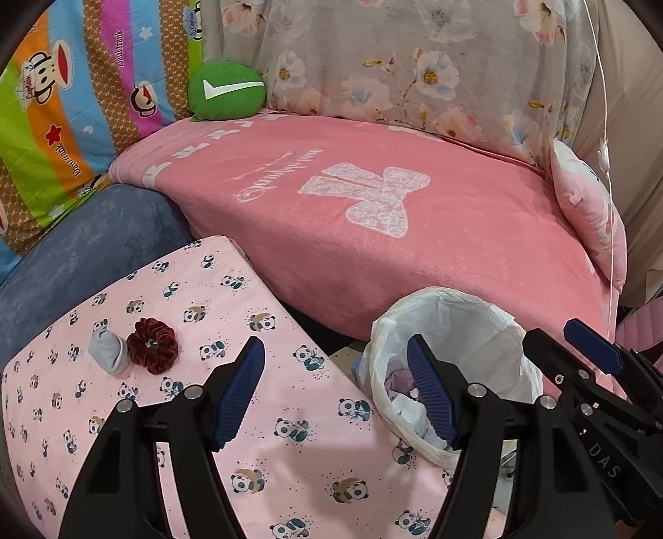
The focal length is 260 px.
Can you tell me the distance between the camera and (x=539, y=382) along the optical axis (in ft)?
0.782

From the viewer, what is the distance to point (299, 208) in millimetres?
431

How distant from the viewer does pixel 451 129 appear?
753mm

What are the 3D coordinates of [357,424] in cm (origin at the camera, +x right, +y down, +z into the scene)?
(2.6, 16.1, 23.9)

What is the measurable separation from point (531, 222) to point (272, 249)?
1.835 ft

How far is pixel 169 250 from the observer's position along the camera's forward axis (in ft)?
2.114

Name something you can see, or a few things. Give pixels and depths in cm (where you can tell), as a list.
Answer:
- white bag (492, 333): 33.4 cm
- green cushion (226, 90): 84.4 cm
- dark red scrunchie (152, 339): 26.9 cm
- grey wad (107, 348)
- pink blanket (373, 205): 44.7 cm
- blue armrest (88, 252)

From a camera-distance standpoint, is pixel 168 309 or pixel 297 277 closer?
pixel 168 309

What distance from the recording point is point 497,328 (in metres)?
0.325

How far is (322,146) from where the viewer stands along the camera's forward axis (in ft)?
2.149

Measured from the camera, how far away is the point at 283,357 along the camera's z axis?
292 millimetres

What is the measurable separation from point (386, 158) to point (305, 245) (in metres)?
0.356

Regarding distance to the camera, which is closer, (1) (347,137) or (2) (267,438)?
(2) (267,438)

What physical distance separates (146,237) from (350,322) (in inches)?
21.91

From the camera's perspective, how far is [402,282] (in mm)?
382

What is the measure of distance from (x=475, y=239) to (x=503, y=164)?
0.519 meters

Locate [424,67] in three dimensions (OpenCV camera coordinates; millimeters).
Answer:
(298, -661, 625)

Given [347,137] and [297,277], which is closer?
[297,277]
